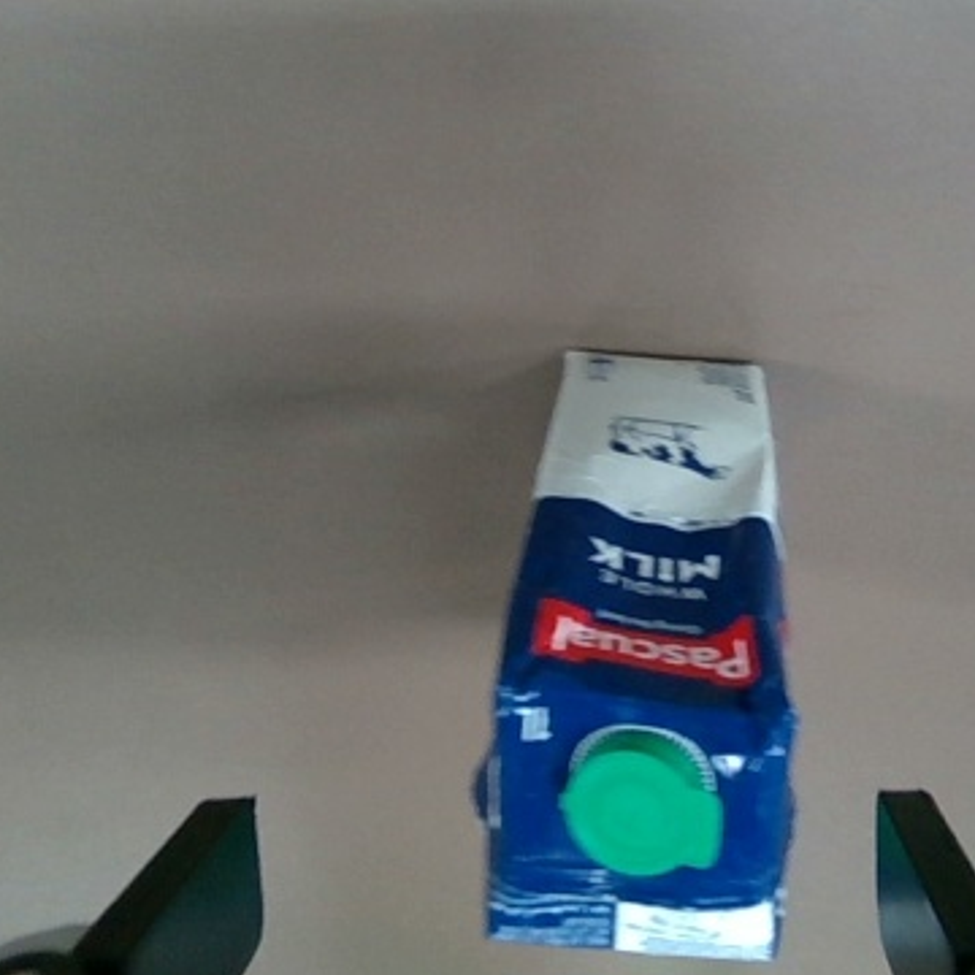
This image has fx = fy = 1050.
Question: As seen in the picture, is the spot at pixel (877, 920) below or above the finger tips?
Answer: In the picture, the spot at pixel (877, 920) is below the finger tips.

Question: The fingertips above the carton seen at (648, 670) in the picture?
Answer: No.

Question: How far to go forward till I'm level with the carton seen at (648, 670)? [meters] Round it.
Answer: Close to 0.08 metres.

